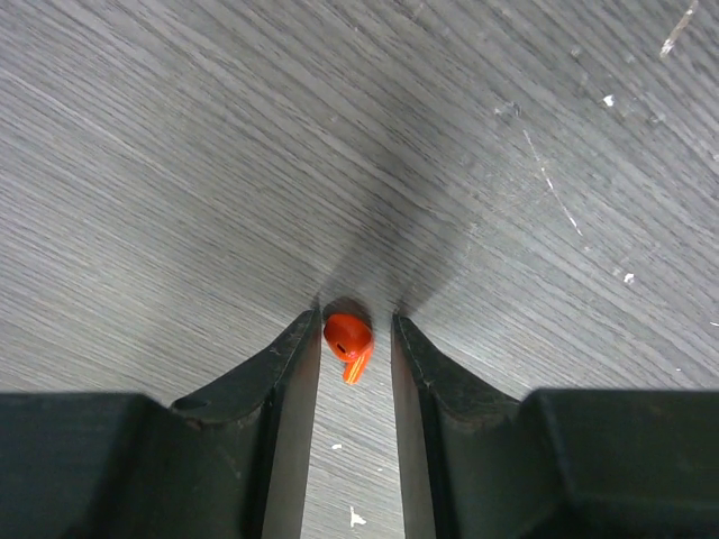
the surface at (667,258) camera depth	5.0 inches.
range the surface at (173,508) to the surface at (330,142)	3.7 inches.
nearest pick (the surface at (173,508), the surface at (272,274))	The surface at (173,508).
camera-to-surface at (586,386) distance	6.4 inches.
the surface at (651,290) camera distance	5.3 inches.
which farther the surface at (330,142) or the surface at (51,521)	The surface at (330,142).
